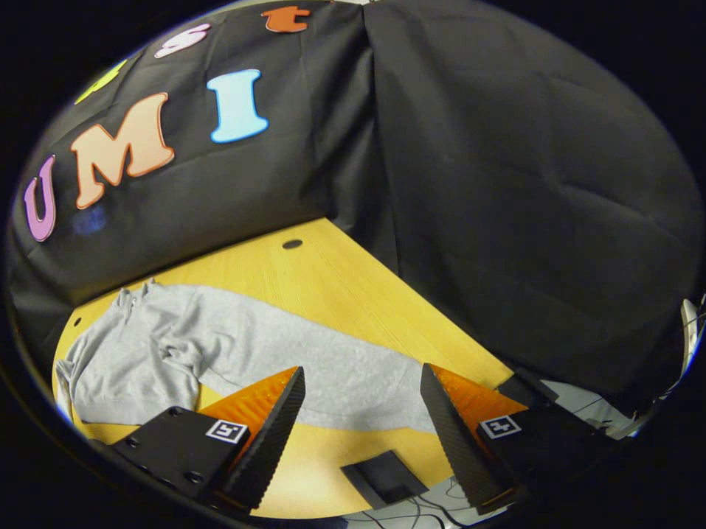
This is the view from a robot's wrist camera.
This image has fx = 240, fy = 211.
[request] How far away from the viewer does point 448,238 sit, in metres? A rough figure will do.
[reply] 0.85
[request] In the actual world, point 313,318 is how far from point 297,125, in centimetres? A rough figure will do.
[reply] 72
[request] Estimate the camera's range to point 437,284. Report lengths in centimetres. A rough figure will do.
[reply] 99
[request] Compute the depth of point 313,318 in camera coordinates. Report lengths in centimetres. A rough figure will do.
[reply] 39
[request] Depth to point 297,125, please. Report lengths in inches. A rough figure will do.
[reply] 27
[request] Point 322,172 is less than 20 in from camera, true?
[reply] no
